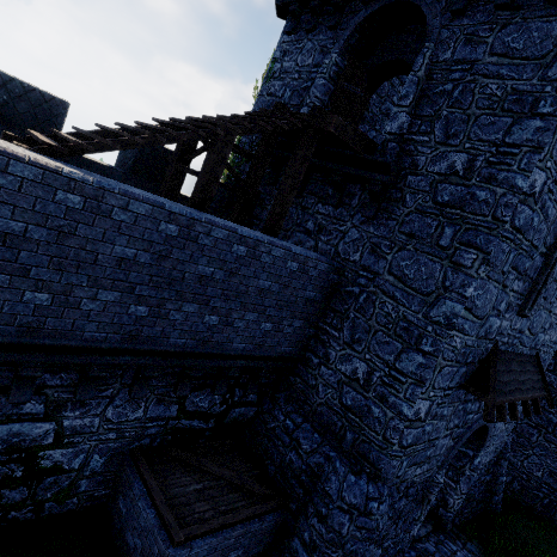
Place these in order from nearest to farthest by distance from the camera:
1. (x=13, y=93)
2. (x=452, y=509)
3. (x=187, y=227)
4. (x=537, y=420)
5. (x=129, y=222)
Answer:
(x=129, y=222) < (x=187, y=227) < (x=13, y=93) < (x=452, y=509) < (x=537, y=420)

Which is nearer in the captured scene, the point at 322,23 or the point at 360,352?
the point at 360,352

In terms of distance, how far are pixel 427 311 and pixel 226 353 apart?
4.26 metres

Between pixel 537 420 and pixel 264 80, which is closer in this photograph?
pixel 264 80

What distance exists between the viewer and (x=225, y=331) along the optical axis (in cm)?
793

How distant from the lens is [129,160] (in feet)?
32.2

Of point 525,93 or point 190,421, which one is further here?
point 190,421

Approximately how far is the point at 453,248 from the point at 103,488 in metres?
8.86

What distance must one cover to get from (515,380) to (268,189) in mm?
8893

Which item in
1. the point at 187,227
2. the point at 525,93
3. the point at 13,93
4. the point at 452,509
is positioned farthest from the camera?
the point at 452,509

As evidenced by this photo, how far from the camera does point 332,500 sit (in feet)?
25.5

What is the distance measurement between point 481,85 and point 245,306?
673cm

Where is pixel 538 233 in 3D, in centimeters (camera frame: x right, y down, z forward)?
(557, -96, 813)

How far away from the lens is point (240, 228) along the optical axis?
24.3 feet

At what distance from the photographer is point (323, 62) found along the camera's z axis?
11.2 m

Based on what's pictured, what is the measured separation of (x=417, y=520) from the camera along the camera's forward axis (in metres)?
10.3

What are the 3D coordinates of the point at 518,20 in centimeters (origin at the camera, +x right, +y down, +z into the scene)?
(481, -517, 760)

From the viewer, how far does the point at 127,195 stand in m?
5.71

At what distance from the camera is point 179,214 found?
6.33m

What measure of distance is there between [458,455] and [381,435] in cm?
660

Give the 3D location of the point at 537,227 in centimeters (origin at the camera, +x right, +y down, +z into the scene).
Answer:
(543, -107, 796)

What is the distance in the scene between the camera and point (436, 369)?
7.72m

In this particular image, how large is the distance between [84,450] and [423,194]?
28.7 feet
